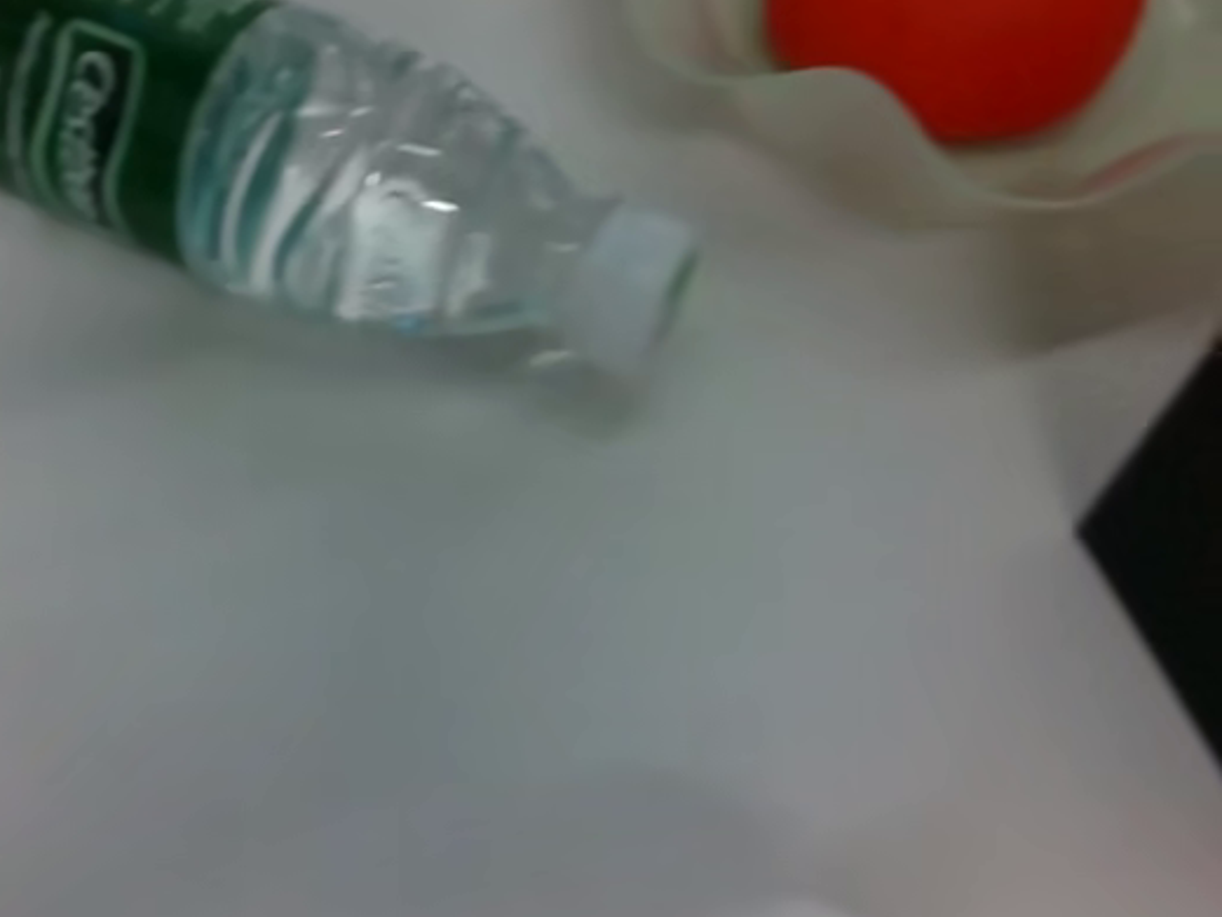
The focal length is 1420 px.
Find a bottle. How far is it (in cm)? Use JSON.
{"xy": [322, 172], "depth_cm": 27.6}
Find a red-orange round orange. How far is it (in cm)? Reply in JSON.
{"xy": [995, 12], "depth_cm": 31.3}
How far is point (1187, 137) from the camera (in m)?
0.342
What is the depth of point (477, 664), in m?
0.270
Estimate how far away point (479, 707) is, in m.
0.266
